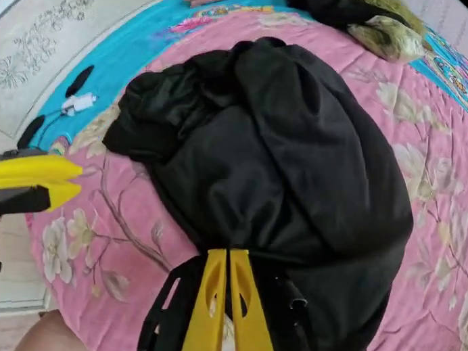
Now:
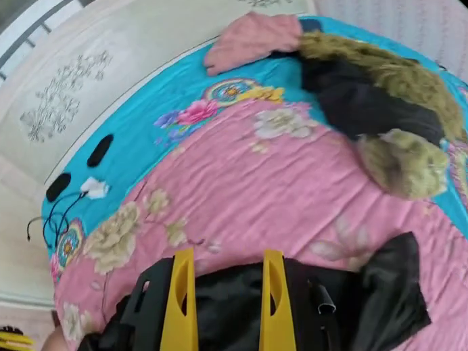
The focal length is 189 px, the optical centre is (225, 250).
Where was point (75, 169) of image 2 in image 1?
[50, 108]
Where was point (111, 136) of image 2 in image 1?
[92, 66]
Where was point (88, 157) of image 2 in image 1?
[66, 89]
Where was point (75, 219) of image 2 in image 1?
[56, 138]
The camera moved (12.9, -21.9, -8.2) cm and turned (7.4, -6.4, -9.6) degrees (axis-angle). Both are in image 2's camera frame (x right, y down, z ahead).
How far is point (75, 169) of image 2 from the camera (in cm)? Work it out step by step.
In image 1: (50, 108)
Lens distortion: too large to triangulate
Estimated depth ≈ 57.9 cm
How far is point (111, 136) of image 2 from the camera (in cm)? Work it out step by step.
In image 1: (92, 66)
Lens distortion: too large to triangulate
Estimated depth ≈ 56.7 cm
